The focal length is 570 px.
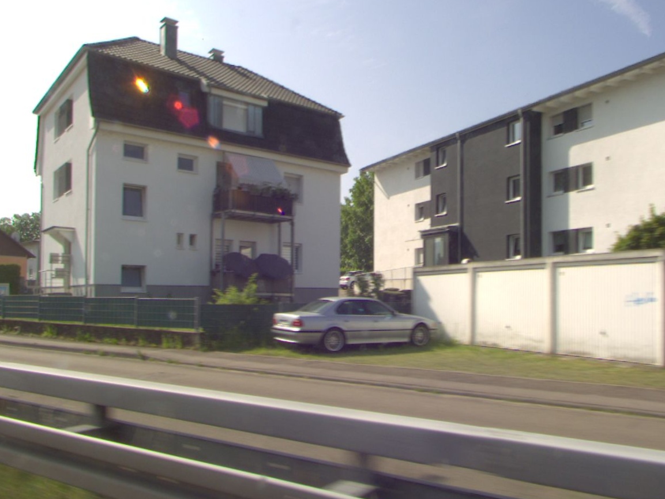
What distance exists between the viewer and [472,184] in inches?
1228

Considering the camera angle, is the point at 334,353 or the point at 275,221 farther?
the point at 275,221

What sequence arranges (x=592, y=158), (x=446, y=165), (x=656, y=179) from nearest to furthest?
(x=656, y=179)
(x=592, y=158)
(x=446, y=165)

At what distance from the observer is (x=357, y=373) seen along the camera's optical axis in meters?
11.9

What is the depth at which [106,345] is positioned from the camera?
16464mm

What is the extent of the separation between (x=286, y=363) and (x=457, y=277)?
704 centimetres

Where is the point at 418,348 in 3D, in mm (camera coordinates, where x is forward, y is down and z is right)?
(15802, 2692, 2419)

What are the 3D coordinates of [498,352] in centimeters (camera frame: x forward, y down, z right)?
(1481, 261, 440)

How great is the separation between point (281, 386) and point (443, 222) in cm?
2431

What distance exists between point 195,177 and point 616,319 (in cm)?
1778

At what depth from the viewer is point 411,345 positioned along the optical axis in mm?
16374

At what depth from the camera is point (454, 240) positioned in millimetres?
31730

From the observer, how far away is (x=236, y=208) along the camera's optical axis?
23.6m

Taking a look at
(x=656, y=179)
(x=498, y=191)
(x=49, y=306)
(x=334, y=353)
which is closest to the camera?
(x=334, y=353)

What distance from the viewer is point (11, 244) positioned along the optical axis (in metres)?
63.4

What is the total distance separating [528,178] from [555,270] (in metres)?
14.4

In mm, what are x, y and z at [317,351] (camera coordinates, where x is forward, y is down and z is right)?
(15171, 2655, -409)

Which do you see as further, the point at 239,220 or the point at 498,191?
the point at 498,191

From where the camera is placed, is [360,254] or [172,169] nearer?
[172,169]

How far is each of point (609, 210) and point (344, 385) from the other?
61.3ft

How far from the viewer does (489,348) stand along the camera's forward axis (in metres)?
15.5

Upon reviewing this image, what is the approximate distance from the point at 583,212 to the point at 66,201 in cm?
2352

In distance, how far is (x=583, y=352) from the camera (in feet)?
44.0
